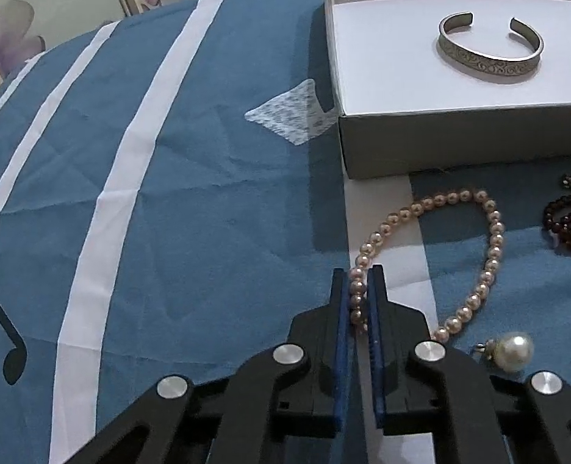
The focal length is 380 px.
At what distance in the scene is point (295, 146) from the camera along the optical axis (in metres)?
0.173

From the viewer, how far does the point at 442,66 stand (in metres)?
0.183

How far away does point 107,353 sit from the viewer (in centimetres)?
13.7

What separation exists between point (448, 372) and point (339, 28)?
229 millimetres

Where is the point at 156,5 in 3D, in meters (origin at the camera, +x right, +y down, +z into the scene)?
(-0.636, -0.981, 1.416)

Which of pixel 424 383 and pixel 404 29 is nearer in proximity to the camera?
pixel 424 383

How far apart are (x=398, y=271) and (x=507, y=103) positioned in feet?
0.359

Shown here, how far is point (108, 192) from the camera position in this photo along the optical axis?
187 millimetres

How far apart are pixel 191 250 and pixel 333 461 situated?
0.097 meters

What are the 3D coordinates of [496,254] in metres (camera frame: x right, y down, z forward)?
(0.075, 0.010, 0.120)

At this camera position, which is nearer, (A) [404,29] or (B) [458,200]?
(B) [458,200]

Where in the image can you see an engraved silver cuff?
(487, 67)

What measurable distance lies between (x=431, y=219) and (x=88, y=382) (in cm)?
15.4

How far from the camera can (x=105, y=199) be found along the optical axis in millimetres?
184

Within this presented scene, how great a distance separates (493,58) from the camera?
0.165 m

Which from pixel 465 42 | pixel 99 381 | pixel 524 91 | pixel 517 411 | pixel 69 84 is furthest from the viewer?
pixel 69 84

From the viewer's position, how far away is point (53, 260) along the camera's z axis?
6.71 inches

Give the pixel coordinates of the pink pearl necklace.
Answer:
(493, 254)

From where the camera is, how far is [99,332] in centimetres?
14.3

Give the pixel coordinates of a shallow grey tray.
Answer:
(541, 142)
